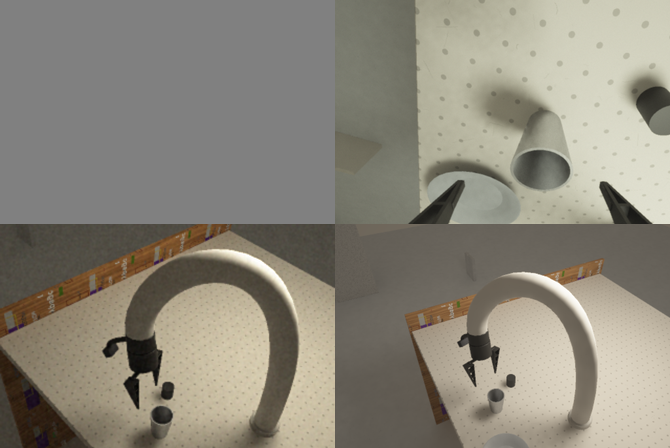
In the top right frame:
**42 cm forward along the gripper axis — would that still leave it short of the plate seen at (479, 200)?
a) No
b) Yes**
a)

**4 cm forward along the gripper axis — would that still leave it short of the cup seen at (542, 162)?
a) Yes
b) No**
a)

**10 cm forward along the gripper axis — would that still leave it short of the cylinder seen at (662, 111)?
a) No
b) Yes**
a)

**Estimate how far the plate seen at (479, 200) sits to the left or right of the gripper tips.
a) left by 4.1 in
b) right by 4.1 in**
a)

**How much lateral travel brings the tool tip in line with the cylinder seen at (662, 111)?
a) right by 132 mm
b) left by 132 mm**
a)

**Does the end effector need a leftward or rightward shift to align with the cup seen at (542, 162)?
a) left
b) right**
b)

